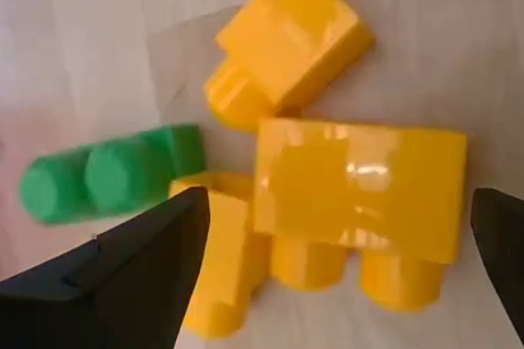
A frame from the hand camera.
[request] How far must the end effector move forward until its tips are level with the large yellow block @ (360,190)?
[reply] 13 mm
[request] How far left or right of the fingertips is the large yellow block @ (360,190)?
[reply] right by 6 mm
